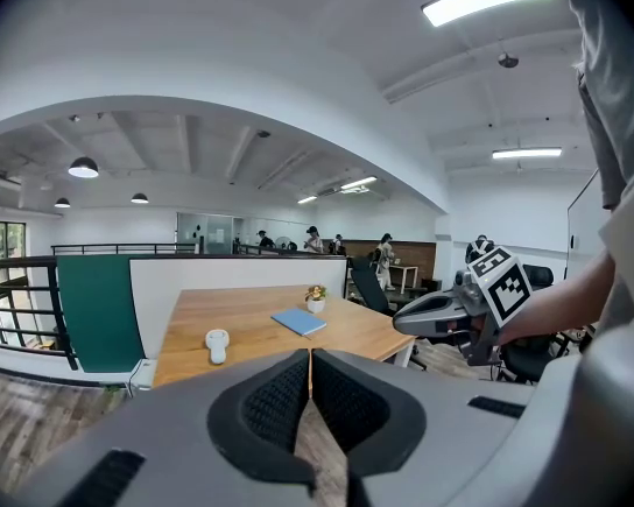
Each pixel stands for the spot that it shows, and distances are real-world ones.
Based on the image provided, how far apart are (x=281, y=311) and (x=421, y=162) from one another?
3.66 meters

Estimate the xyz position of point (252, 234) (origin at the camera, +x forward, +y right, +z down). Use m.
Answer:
(6.271, -2.402, -0.711)

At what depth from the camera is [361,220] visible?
245.04 inches

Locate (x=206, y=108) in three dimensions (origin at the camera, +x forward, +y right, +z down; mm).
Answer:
(1032, -857, -1178)

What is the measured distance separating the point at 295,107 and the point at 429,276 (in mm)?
4880

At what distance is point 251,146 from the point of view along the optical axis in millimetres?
3970

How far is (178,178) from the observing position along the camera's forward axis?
476.4cm

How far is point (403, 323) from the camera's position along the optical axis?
22.8 centimetres

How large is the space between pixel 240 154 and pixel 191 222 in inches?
118.19

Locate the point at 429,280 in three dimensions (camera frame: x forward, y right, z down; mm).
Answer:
(3933, 2779, 637)

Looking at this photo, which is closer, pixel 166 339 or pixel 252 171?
pixel 166 339

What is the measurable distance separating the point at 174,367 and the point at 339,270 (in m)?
1.59

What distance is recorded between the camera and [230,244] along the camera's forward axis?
19.846ft

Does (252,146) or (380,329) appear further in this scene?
(252,146)

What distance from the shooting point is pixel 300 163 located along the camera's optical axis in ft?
15.84

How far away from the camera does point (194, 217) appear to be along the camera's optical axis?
525.7cm

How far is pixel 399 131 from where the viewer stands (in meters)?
2.47

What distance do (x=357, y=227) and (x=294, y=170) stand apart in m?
2.96

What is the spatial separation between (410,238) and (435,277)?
136.3 cm

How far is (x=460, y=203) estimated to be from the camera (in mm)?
3702

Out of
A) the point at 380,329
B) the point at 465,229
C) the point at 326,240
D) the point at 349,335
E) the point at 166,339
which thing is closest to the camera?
the point at 166,339

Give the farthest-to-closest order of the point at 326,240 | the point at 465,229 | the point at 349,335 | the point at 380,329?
the point at 326,240, the point at 465,229, the point at 380,329, the point at 349,335

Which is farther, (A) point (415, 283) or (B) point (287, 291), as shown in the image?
(A) point (415, 283)
